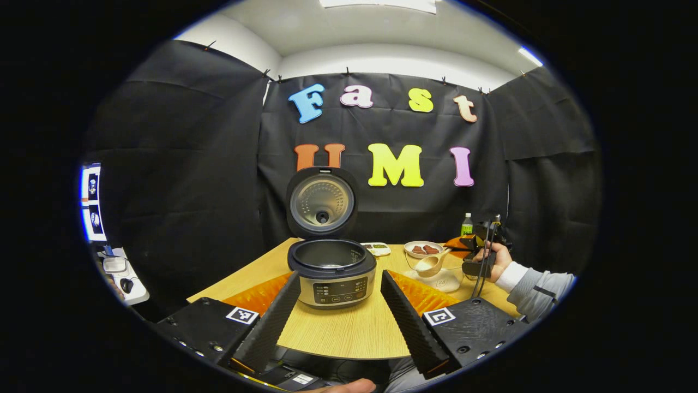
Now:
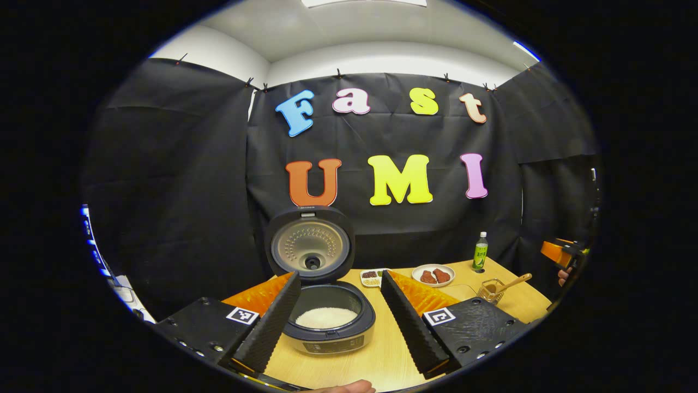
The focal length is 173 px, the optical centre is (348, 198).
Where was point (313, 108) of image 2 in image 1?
[323, 100]
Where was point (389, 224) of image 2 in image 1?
[384, 204]
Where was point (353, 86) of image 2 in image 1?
[359, 83]
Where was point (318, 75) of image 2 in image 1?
[329, 71]
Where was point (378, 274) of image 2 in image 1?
[374, 247]
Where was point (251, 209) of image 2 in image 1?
[259, 185]
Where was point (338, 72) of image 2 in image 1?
[347, 70]
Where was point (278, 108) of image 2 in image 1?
[291, 98]
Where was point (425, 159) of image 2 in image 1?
[418, 149]
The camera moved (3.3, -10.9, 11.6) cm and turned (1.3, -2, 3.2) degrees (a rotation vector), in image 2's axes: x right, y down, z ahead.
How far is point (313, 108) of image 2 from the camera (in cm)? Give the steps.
Match in image 1: (323, 100)
Lens distortion: too large to triangulate
Depth ~ 92.2 cm
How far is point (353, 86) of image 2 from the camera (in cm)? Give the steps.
Match in image 1: (359, 83)
Lens distortion: too large to triangulate
Depth ~ 89.7 cm
